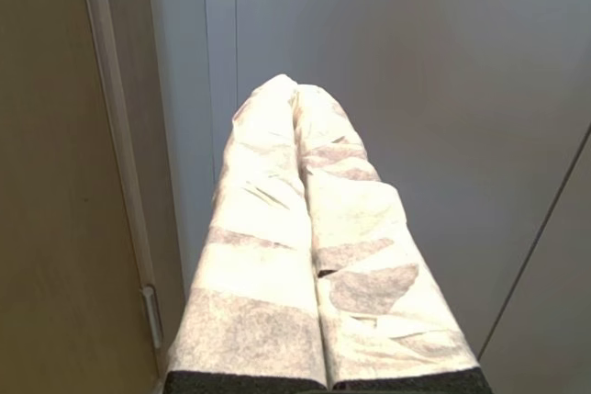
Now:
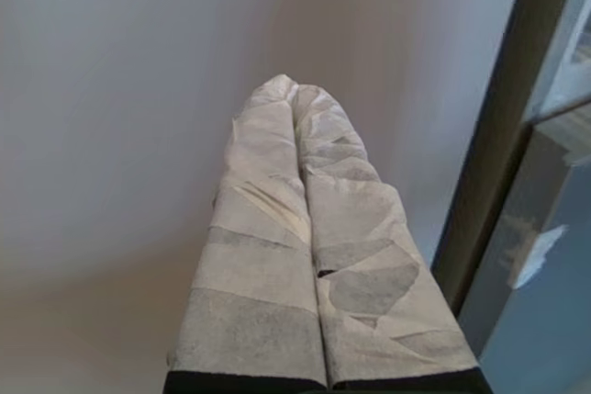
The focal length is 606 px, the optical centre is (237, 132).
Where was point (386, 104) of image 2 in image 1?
out of view
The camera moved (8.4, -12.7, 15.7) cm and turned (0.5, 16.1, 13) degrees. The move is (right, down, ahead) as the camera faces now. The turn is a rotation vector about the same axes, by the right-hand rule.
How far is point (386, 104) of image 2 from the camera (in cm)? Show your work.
In image 1: out of view, so can't triangulate
Depth ≈ 52.0 cm
